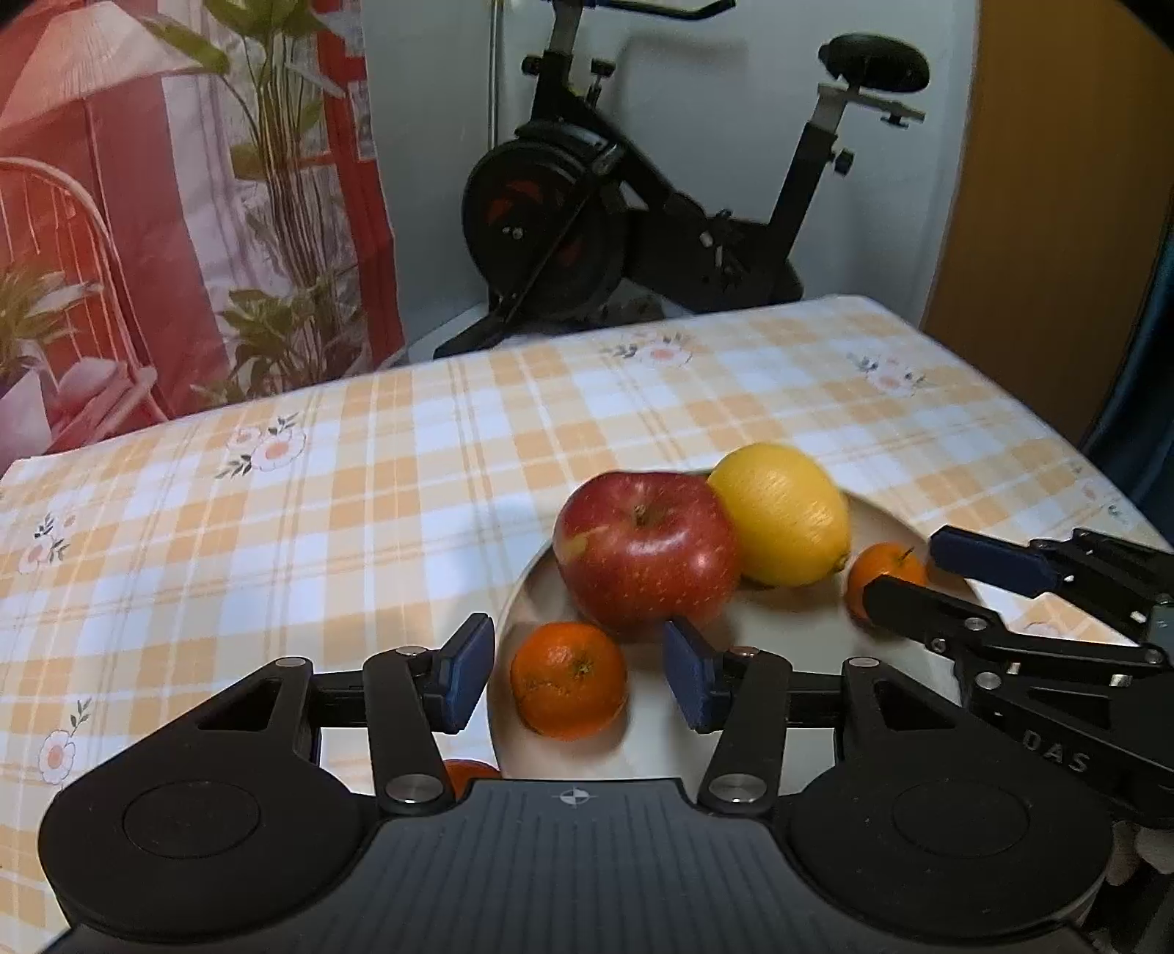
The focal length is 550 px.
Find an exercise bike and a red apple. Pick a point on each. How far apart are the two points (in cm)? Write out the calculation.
Exercise bike: pixel (552, 233), depth ≈ 115.1 cm
Red apple: pixel (646, 548), depth ≈ 16.9 cm
Offset in the image plane ≈ 62.6 cm
Depth offset = 115.1 − 16.9 = 98.2 cm
Total distance = √(offset in the image plane² + depth offset²) = √(62.6² + 98.2²) = 116.5 cm
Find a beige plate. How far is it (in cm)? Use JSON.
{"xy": [808, 627], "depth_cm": 20.4}
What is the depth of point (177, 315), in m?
0.516
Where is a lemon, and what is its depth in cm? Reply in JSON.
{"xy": [784, 505], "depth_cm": 19.1}
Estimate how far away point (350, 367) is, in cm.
84.8
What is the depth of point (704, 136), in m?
1.076
